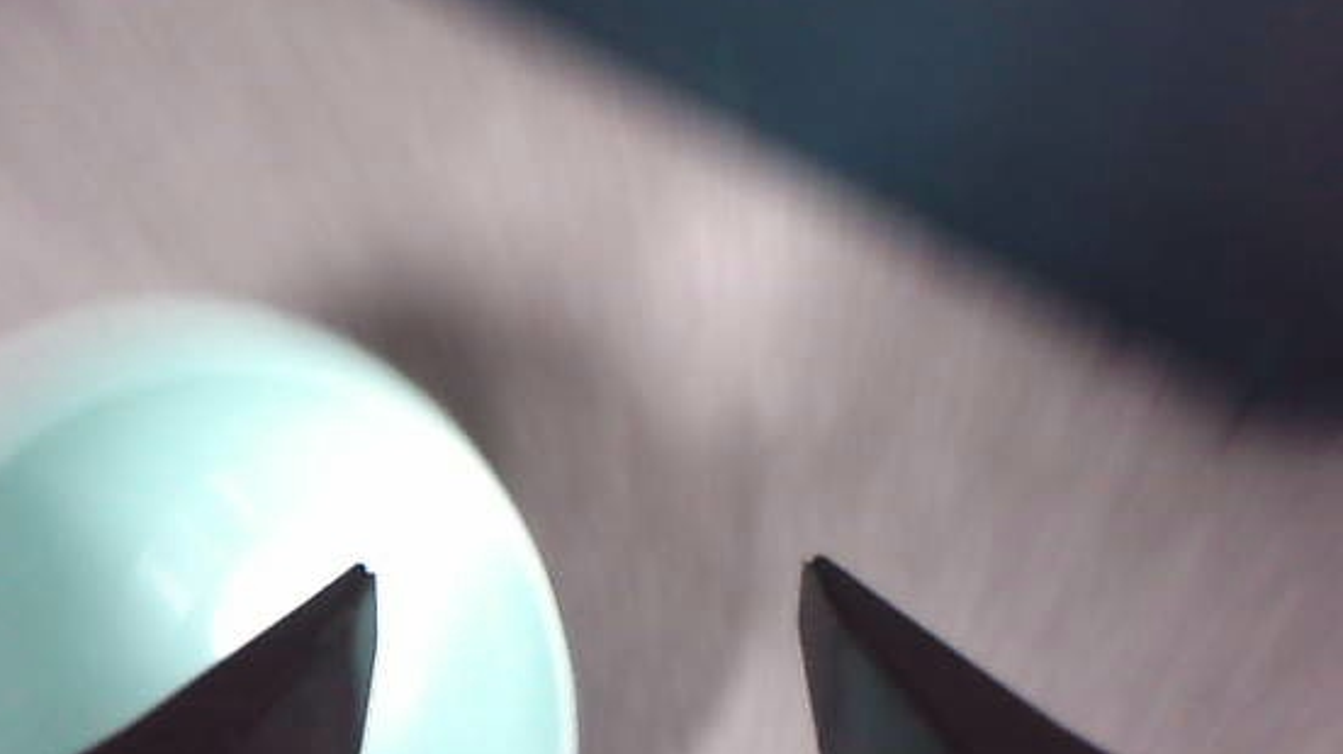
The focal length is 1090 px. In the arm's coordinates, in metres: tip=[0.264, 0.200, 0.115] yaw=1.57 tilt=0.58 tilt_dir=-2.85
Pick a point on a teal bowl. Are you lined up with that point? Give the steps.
Teal bowl: at (139, 477)
Going straight down, the gripper lands at: (674, 573)
Offset right in the picture ≈ -0.096 m
Offset up in the picture ≈ 0.016 m
Picture right, in the arm's axes = (cos(yaw), sin(yaw)) = (cos(1.57), sin(1.57)) = (0.001, 1.000)
Picture up, in the arm's axes = (-sin(yaw), cos(yaw)) = (-1.000, 0.001)
Move = offset right × picture right + offset up × picture up = -0.096 × (0.001, 1.000) + 0.016 × (-1.000, 0.001) = (-0.016, -0.096) m
New position = tip + move = (0.264, 0.200) + (-0.016, -0.096) = (0.248, 0.104) m
Length of the move = √((-0.016)² + (-0.096)²) = 0.097 m
Lined up (within 0.02 m)? 0.097 ≥ 0.02, so no
